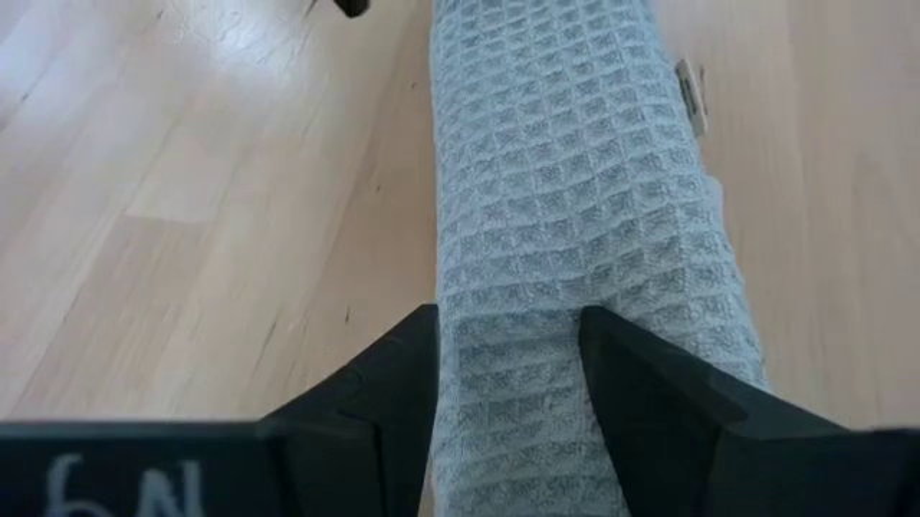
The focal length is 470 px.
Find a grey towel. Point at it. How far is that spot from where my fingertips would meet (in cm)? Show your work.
Where the fingertips would meet: pixel (503, 339), depth ≈ 10.9 cm
Grey towel: pixel (580, 217), depth ≈ 11.7 cm
Forward = object depth - fingertip depth = 11.7 - 10.9 = 0.8 cm
Right of the fingertips ≈ 2.0 cm
Down from the fingertips ≈ -2.9 cm
Total distance = √(forward² + right² + down²) = √(0.8² + 2.0² + (-2.9)²) = 3.6 cm
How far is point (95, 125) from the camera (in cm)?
20.5
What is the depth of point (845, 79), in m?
0.147
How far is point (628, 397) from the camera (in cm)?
8.0
